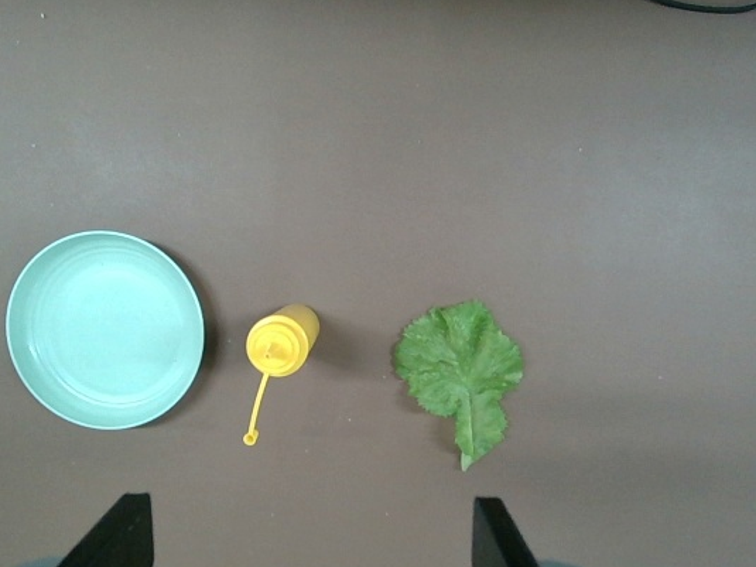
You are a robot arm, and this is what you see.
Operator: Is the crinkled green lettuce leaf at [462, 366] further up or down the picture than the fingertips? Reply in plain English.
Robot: The crinkled green lettuce leaf at [462, 366] is further up in the picture.
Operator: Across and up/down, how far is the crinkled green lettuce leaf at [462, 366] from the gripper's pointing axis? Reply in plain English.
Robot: You'd move 12 cm to the right and 4 cm down.
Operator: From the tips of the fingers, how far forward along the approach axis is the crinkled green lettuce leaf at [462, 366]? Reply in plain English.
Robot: 38 cm ahead.
